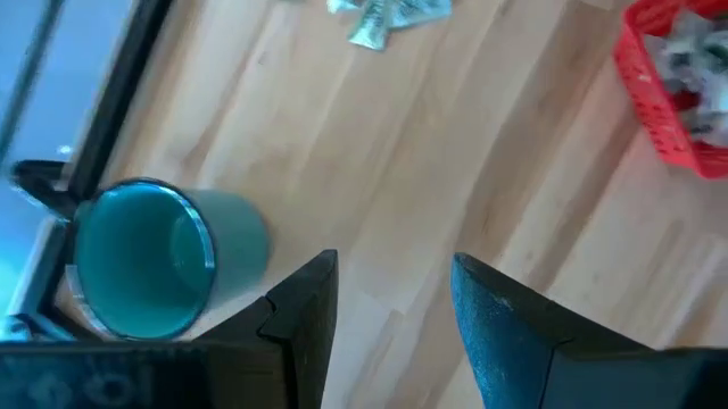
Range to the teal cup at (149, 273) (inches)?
12.0 in
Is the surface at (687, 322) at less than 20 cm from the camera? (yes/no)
No
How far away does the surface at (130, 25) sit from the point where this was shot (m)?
0.334 m
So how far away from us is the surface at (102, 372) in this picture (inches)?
1.4 in
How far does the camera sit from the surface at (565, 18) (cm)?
27.8 cm
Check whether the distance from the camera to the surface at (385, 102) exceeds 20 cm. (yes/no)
Yes
